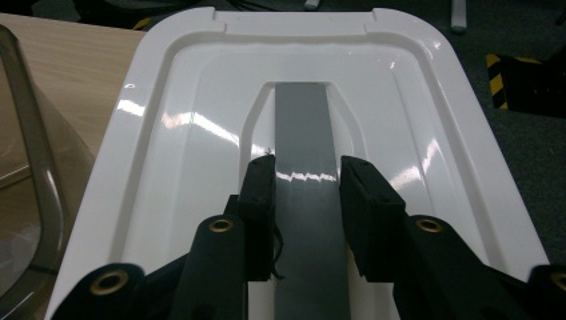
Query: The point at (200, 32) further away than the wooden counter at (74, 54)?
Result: no
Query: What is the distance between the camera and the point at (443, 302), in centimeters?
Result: 4.9 centimeters
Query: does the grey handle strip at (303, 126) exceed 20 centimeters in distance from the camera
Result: no
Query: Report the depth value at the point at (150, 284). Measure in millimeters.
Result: 60 millimeters
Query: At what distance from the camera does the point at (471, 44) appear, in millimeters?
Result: 1392 millimeters
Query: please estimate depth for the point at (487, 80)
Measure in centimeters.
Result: 125.0 centimeters
